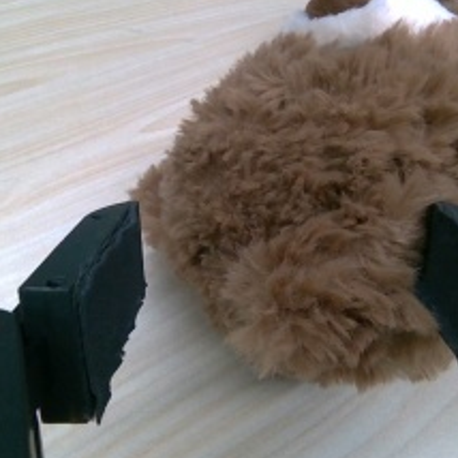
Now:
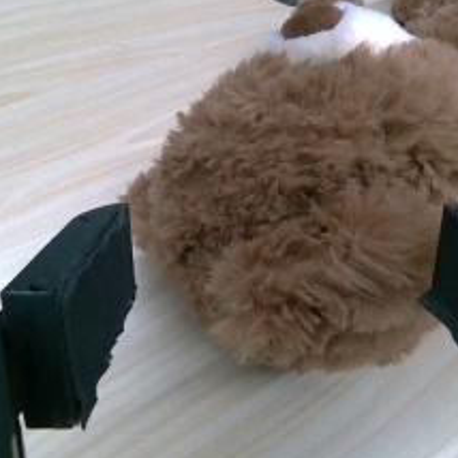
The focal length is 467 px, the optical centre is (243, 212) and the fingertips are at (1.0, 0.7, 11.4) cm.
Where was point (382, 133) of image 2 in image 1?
[423, 123]
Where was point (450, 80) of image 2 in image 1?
out of view
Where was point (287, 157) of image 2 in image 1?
[314, 150]
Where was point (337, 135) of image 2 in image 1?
[371, 126]
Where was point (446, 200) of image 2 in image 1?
out of view
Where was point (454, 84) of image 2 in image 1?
out of view
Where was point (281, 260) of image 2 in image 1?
[310, 257]
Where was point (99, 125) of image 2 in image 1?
[109, 114]
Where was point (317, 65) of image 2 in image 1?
[348, 46]
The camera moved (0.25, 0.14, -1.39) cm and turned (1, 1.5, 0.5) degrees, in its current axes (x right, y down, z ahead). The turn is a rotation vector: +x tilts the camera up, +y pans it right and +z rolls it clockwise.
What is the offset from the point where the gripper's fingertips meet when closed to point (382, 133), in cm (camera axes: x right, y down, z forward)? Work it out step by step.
In image 1: (423, 123)
Lens distortion: small
Without the rotation = (423, 123) rotated by (-1, -1.5, -0.5) degrees = (408, 131)
Parallax in x = 408 - 382 = 26 px
Pixels from centre = 408 - 243 = 165 px
Depth = (focal length * move right - pixels from centre * move ahead) / parallax = (467 * 0.25 - 165 * (-1.39)) / 26 = (116.75 - (-229.35)) / 26 = 346.1 / 26 = 13.3 cm
Right of the camera = (x - centre x) * depth / focal length = (382 - 243) * 13.3 / 467 = 4.0 cm
Down from the camera = (y - centre y) * depth / focal length = (133 - 212) * 13.3 / 467 = -2.2 cm
From the fingertips = (right, down, depth) - fingertips = (4.0, -2.2, 13.3) - (1.0, 0.7, 11.4) = (3.0, -2.9, 1.9) cm
Between the fingers? no
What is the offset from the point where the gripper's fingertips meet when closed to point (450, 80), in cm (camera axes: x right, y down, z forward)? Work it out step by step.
In image 1: out of view, so can't triangulate
Estimated depth ~ 13.0 cm
Right of the camera = (x - centre x) * depth / focal length = (450 - 243) * 13.0 / 467 = 5.8 cm
Down from the camera = (y - centre y) * depth / focal length = (80 - 212) * 13.0 / 467 = -3.7 cm
From the fingertips = (right, down, depth) - fingertips = (5.8, -3.7, 13.0) - (1.0, 0.7, 11.4) = (4.8, -4.4, 1.6) cm
Between the fingers? no
